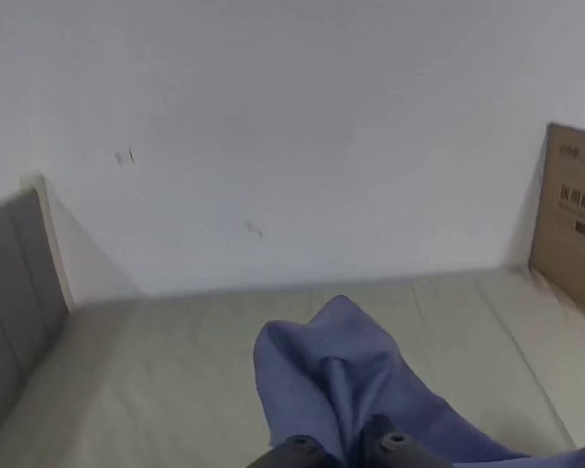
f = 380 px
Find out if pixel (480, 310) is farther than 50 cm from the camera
yes

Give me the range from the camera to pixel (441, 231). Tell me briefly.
In camera coordinates, pixel (441, 231) has a depth of 108.3 cm.

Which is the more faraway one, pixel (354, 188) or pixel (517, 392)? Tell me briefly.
Of pixel (354, 188) and pixel (517, 392), the one farther from the camera is pixel (354, 188).

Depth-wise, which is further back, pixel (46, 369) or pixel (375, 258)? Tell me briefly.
Given pixel (46, 369) and pixel (375, 258), the farther one from the lens is pixel (375, 258).

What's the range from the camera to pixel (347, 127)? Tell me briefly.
The camera sees pixel (347, 127) at a depth of 96.6 cm.

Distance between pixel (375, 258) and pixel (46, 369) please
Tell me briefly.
Measured in 3D, the distance from pixel (375, 258) to pixel (46, 369) is 93.0 cm.

